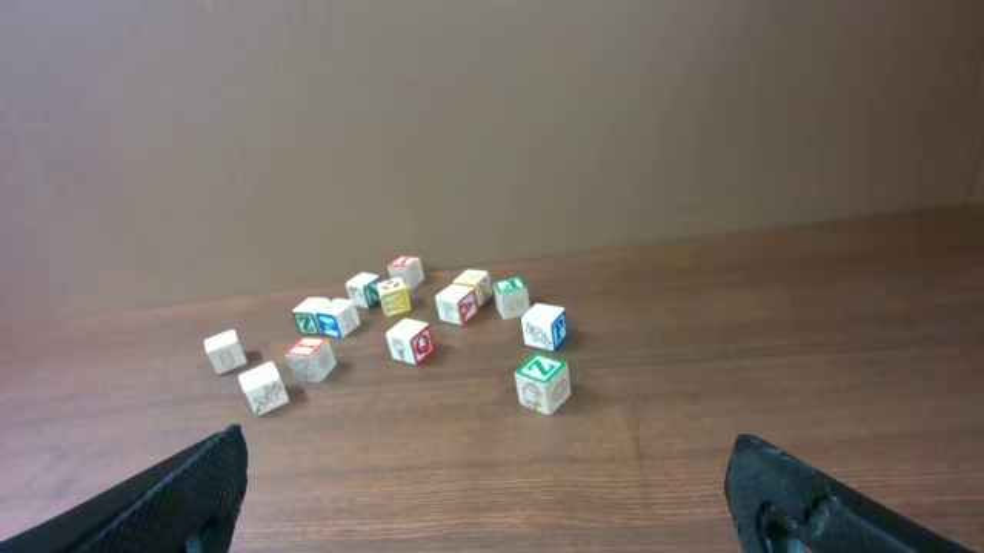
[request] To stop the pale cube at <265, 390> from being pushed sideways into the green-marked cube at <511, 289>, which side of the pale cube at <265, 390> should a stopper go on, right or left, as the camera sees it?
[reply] right
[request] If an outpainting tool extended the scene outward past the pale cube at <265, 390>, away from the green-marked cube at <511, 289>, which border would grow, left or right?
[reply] left
